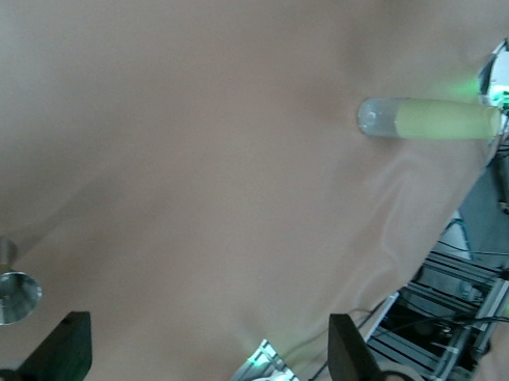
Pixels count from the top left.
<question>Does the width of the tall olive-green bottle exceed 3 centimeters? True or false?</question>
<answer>true</answer>
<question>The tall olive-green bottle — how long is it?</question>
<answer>I make the tall olive-green bottle about 23.6 centimeters.</answer>
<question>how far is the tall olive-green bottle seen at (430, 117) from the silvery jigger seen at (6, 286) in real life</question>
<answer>Around 62.6 centimeters, point to point.</answer>
